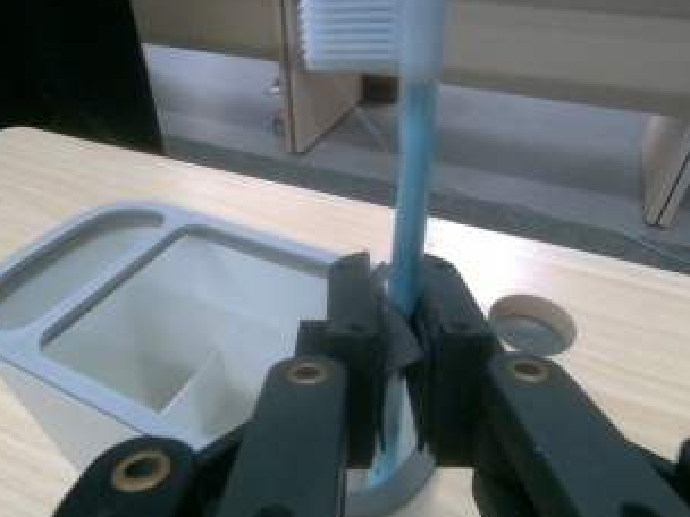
**Question:** Check which of the spot at pixel (291, 223) and the blue toothbrush at pixel (411, 205) is farther from the camera.
**Answer:** the spot at pixel (291, 223)

**Question:** Give the 3D distance separating the spot at pixel (396, 391) and the blue toothbrush at pixel (411, 205). I need it in centimetres.
**Answer:** about 3.2 cm

**Question:** How far away does the spot at pixel (641, 343) sit from the point where this was shot? I need it in centimetres.
**Answer:** about 27.7 cm

**Question:** Estimate the distance from the camera to the spot at pixel (396, 391). I need it in centimetres.
**Answer:** about 8.6 cm

**Question:** Looking at this photo, what's the depth of the spot at pixel (477, 207)? I need it in centimetres.
**Answer:** about 150.2 cm

